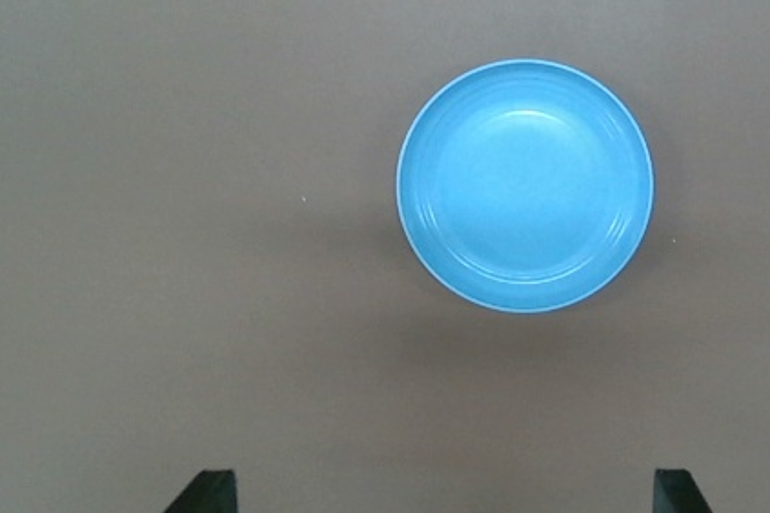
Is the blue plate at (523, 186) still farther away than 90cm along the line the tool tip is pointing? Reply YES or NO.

NO

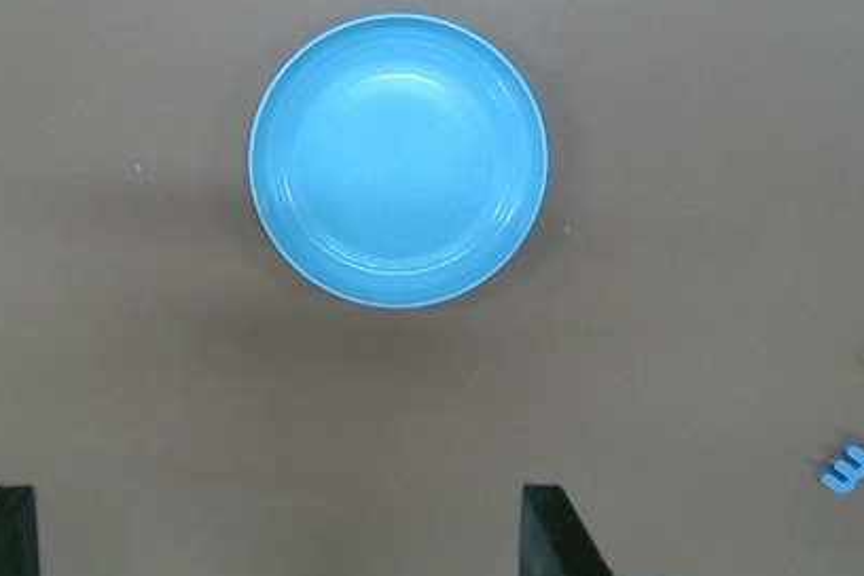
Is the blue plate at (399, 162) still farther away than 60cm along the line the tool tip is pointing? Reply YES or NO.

NO

